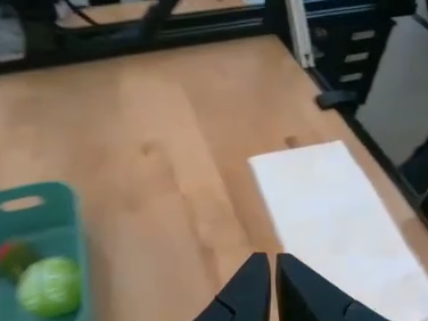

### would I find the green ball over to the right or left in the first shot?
left

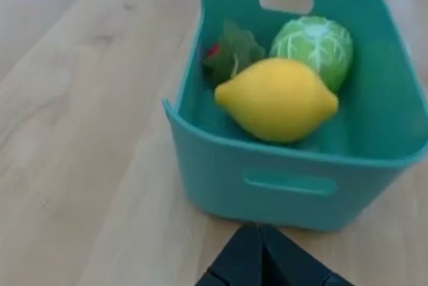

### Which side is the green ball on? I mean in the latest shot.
right

